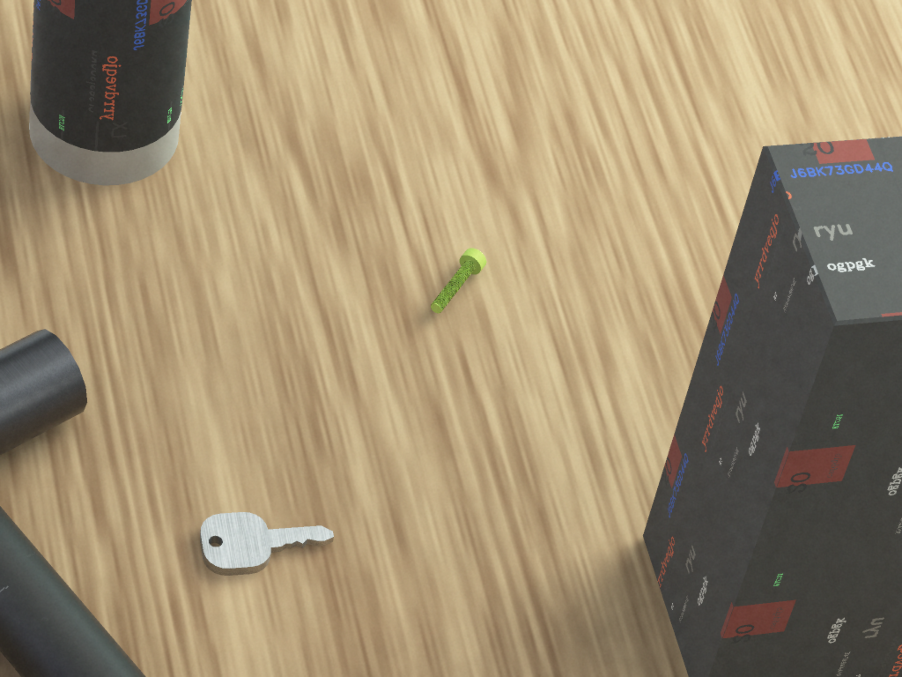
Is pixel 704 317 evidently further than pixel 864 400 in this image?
Yes

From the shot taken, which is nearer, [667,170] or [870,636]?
[870,636]

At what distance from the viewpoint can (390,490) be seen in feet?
2.81

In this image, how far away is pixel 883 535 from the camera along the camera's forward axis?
0.77 metres

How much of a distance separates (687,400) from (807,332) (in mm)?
96

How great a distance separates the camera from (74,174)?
0.92 meters

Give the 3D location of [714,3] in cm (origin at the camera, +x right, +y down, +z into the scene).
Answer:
(9.0, -11.5, 101.1)

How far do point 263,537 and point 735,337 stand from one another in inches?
6.10

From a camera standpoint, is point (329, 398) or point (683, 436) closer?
point (683, 436)

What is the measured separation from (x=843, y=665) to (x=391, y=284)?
188 millimetres

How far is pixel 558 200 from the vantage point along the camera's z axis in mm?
940

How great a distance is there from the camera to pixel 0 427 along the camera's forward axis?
2.711 feet

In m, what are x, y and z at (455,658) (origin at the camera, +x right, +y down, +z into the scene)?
(0.001, 0.089, 0.820)

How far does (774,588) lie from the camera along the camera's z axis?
0.78m

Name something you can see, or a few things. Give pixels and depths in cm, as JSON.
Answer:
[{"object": "bolt", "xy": [467, 268], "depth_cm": 90.8}]

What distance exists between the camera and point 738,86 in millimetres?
985

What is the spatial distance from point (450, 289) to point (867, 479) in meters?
0.19

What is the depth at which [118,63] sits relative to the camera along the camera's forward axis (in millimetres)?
878
